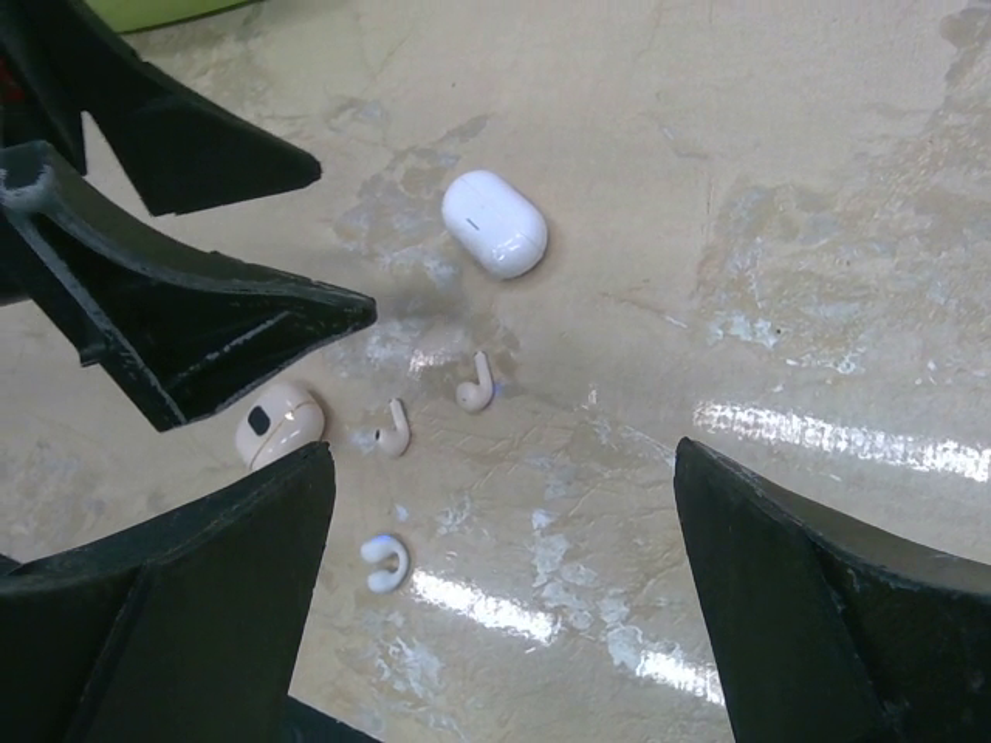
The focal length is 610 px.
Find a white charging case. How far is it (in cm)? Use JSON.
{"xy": [500, 228], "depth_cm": 30.3}
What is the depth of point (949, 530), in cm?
22.5
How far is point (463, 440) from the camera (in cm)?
31.2
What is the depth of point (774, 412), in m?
0.257
